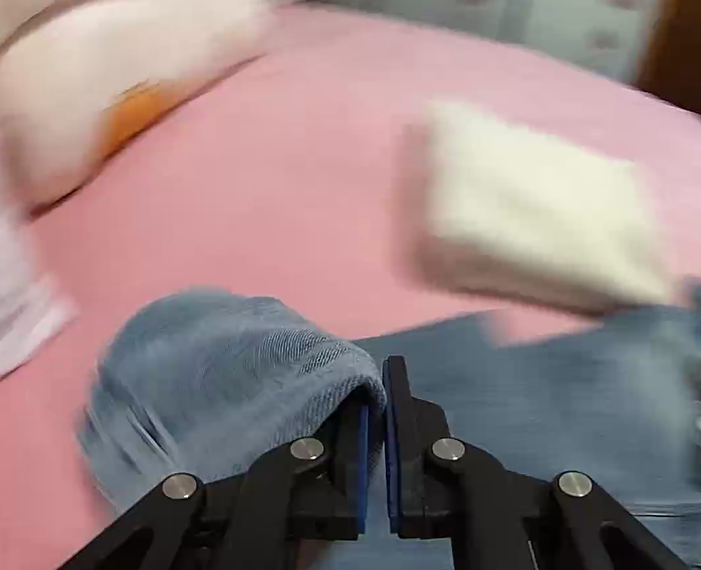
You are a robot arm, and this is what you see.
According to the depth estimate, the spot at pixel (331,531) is 7 centimetres from the camera.
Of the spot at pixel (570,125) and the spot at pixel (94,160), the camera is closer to the spot at pixel (94,160).
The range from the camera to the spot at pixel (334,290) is 30 centimetres.
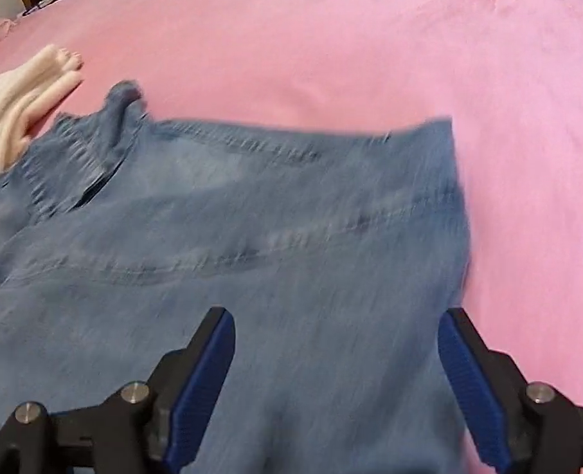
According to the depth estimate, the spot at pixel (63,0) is 116 centimetres from the camera.
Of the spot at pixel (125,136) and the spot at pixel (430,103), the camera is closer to the spot at pixel (430,103).
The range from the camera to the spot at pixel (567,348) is 15 centimetres.
